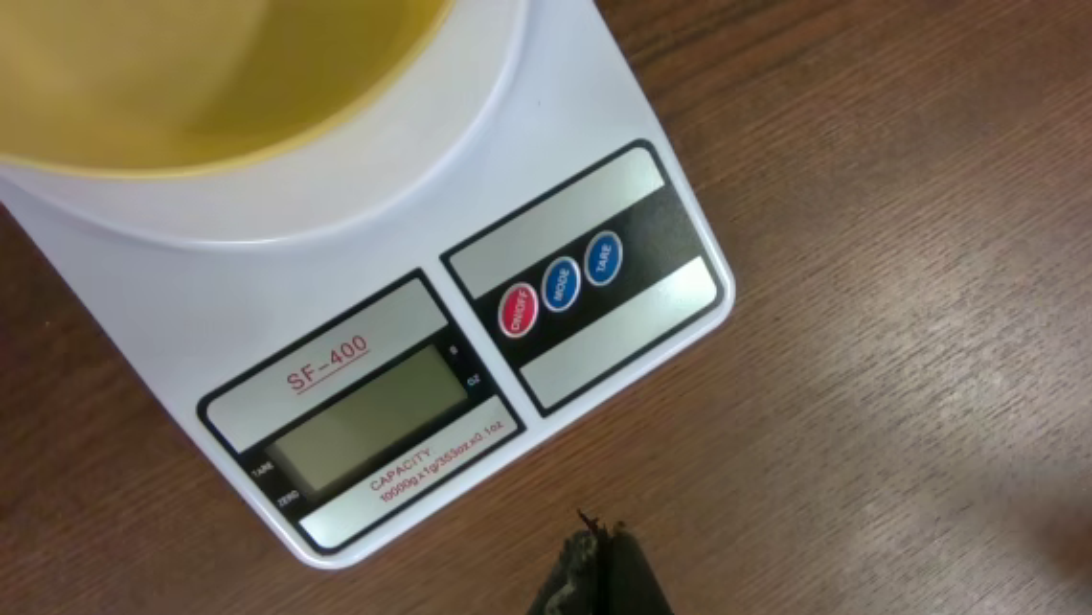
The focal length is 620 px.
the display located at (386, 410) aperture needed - 0.7 inches
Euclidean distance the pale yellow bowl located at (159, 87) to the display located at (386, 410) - 3.6 inches
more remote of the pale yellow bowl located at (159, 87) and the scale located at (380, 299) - the scale
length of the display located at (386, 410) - 2.0 inches
